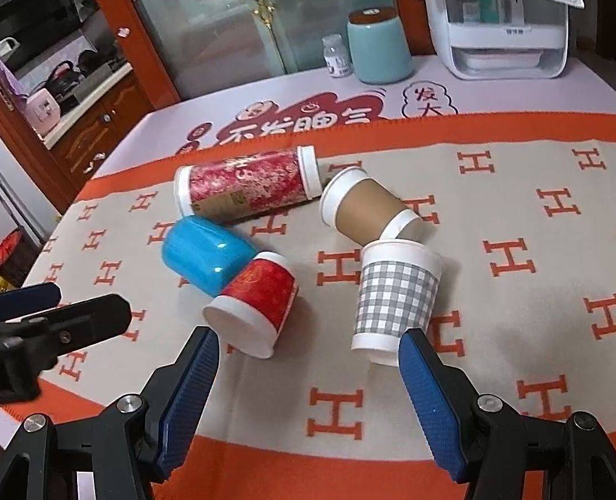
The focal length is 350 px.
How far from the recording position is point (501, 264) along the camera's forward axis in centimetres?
30.5

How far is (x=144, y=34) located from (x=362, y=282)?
2.798ft

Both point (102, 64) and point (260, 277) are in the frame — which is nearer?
point (260, 277)

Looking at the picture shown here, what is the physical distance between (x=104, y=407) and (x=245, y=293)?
23.2cm

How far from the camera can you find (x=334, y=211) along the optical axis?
33.8cm

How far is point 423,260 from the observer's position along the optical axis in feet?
0.856

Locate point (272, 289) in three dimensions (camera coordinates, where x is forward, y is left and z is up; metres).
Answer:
(0.299, 0.030, -0.034)

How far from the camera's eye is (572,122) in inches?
15.84

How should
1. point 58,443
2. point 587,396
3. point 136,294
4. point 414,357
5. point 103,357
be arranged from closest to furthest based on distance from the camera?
point 58,443 → point 414,357 → point 587,396 → point 103,357 → point 136,294

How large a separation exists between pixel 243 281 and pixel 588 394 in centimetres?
32.1

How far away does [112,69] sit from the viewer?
63.57 inches

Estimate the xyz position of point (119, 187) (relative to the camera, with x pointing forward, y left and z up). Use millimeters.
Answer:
(629, 385, 127)

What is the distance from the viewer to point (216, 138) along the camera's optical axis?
0.631 metres

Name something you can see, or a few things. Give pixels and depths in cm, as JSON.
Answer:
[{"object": "grey checked paper cup", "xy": [398, 299], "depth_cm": 24.9}]

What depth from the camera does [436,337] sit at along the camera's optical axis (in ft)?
0.925

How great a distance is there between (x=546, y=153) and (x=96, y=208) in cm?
78.8

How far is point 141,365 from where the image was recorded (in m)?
0.345

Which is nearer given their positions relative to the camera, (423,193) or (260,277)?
(260,277)
